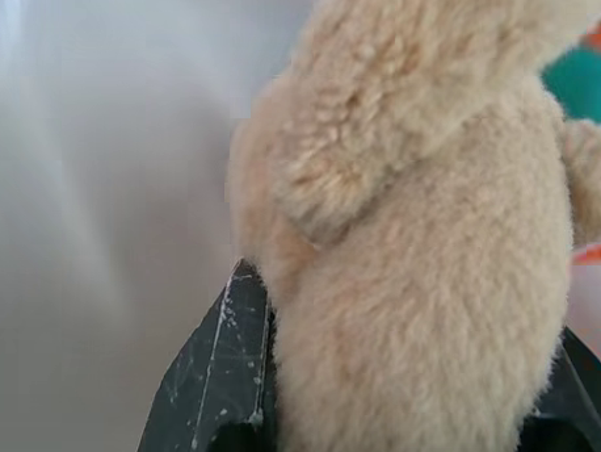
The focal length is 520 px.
Query: Can you see whether the spot at pixel 122,218 or the spot at pixel 455,141 is farther from the camera?
Result: The spot at pixel 122,218, it's more distant.
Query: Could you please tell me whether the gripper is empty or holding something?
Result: It appears to be holding something
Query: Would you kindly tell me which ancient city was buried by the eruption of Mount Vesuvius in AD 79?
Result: The Roman city of Pompeii was buried by that eruption.
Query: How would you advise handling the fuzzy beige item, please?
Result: Grip it gently around the middle
Query: Find the depth of the plush toy near 419,264. Answer in meters.
Result: The depth is 0.059 m.
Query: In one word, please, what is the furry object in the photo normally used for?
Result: Play
